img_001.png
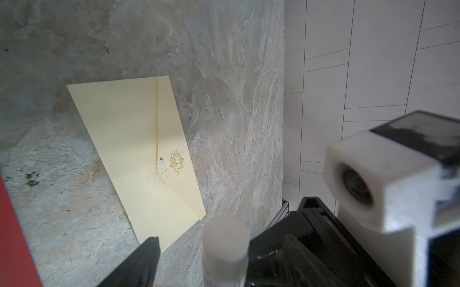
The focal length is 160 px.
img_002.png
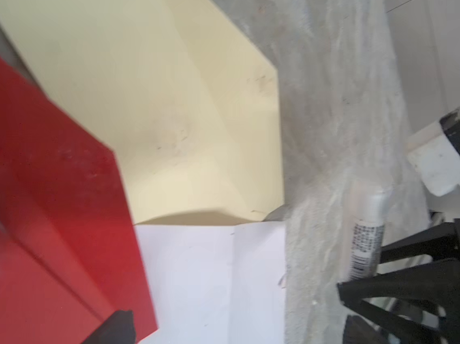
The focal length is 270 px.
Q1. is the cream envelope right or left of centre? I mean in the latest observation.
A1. left

